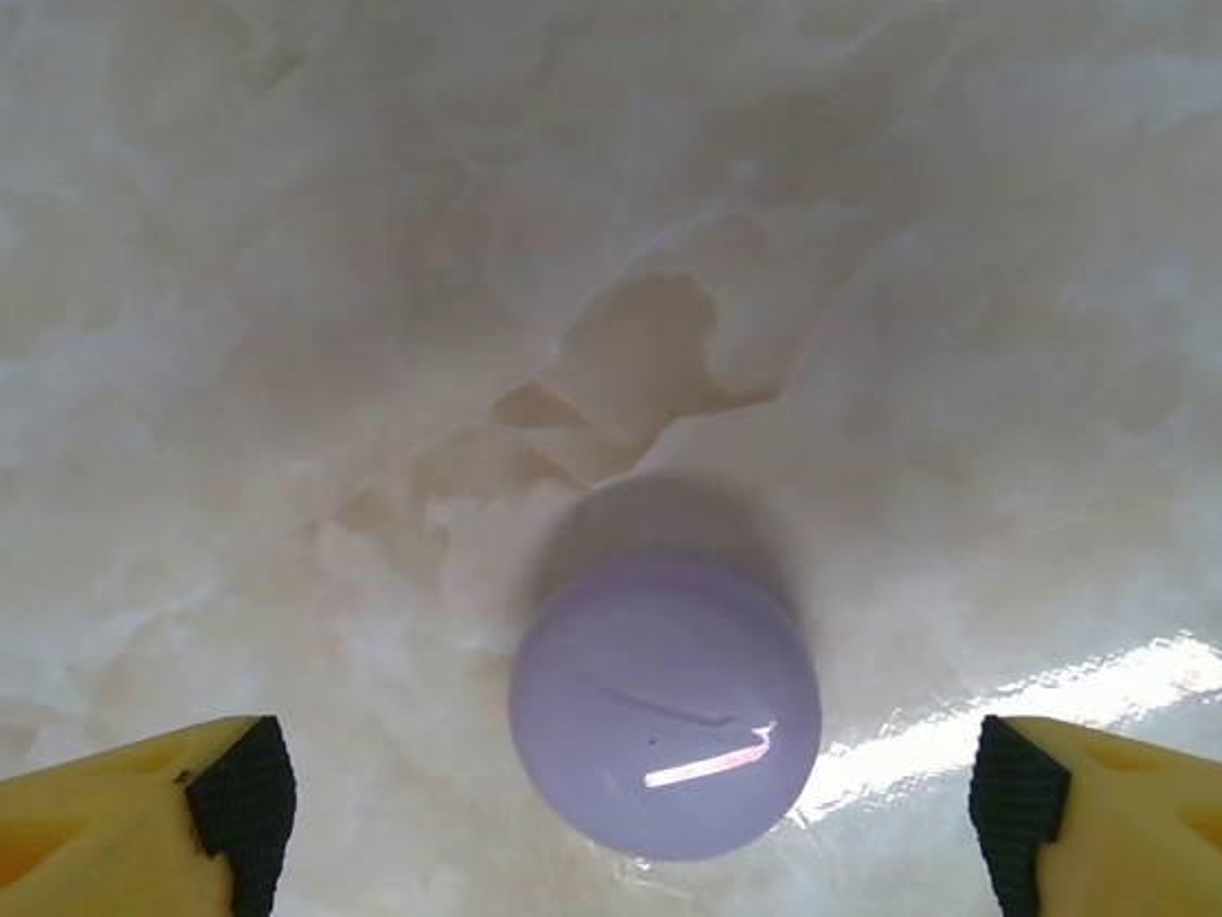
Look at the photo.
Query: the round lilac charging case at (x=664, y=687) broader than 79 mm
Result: No.
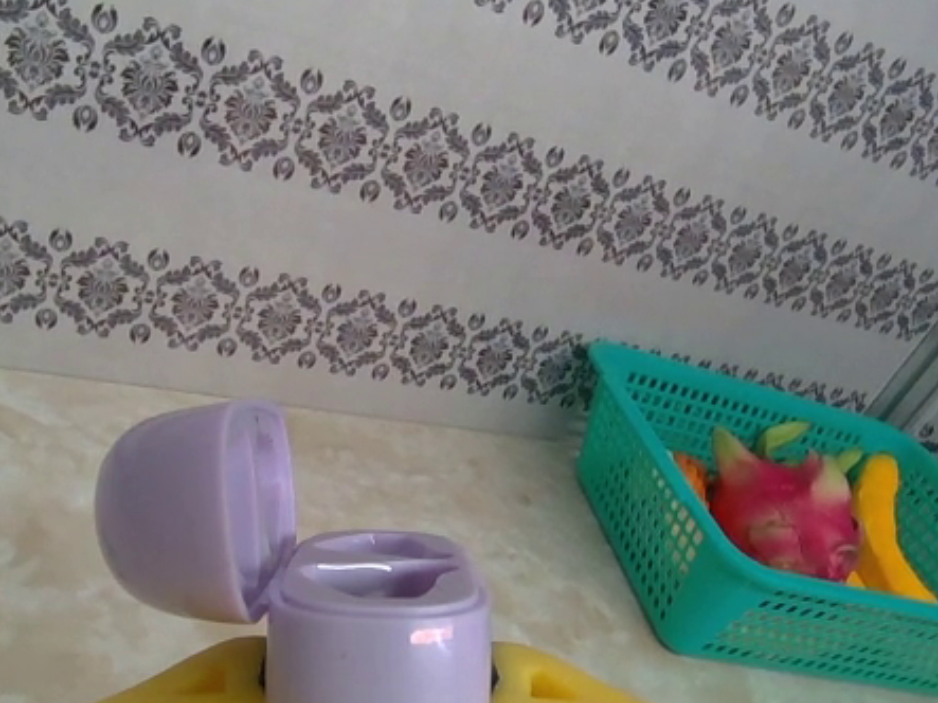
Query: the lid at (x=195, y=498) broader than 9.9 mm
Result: Yes.
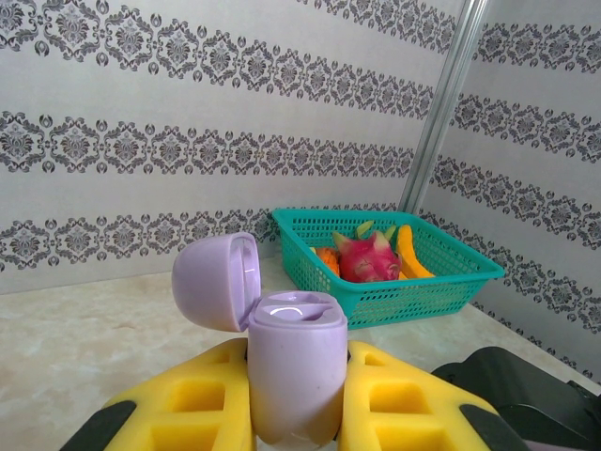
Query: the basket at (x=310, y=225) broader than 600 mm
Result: No.
